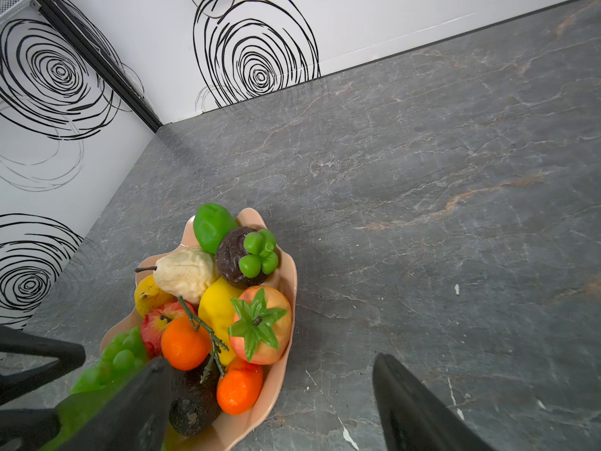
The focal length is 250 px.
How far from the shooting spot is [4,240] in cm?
49.5

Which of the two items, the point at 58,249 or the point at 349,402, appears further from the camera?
the point at 58,249

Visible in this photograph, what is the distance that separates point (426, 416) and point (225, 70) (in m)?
0.713

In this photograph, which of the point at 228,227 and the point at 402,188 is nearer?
the point at 228,227

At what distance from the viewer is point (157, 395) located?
77 millimetres

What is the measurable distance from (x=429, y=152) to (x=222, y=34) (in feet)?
1.670

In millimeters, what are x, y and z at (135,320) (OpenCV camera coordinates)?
(-212, 115, 302)

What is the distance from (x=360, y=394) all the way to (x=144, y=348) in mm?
212

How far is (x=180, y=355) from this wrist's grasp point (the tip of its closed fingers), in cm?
14.4

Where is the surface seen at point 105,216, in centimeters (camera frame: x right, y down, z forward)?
(-50.0, -2.1, 59.2)

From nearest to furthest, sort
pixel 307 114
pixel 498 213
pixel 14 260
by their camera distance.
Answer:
pixel 498 213 < pixel 307 114 < pixel 14 260

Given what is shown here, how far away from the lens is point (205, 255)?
0.939 feet

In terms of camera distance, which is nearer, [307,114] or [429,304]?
[429,304]

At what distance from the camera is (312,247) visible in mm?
320

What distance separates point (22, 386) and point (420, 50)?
605 mm

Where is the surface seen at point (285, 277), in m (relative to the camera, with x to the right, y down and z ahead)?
(-0.016, 0.047, 0.243)

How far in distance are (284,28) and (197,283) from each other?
1.642 feet

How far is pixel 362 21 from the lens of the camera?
0.466m

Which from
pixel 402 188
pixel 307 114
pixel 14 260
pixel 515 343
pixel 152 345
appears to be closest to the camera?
pixel 515 343

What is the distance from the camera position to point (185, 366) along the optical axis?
0.200 meters

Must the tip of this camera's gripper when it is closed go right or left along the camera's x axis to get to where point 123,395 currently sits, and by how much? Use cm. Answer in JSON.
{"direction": "left", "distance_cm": 3.8}

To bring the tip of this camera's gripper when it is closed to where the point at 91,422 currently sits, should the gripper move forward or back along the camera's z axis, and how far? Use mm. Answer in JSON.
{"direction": "back", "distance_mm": 37}

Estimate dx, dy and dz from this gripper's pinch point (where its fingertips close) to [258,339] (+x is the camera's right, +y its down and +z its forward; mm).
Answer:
(-19, 29, 90)

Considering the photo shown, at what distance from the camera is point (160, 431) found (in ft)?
0.261

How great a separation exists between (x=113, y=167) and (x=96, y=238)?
25.0cm

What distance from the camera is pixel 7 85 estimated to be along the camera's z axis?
0.494 m

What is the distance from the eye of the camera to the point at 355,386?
0.230m
